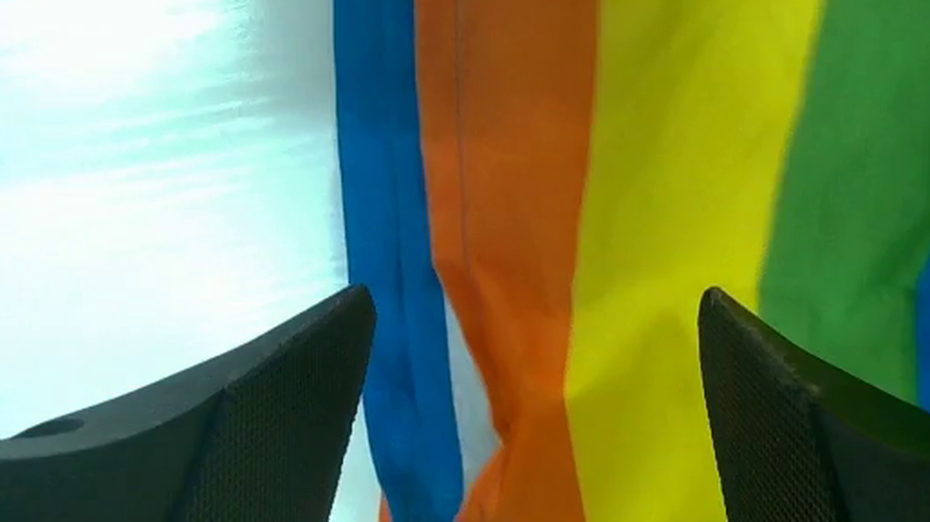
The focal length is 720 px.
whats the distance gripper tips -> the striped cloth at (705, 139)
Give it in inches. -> 3.5 in.
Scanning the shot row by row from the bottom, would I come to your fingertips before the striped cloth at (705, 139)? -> Yes.
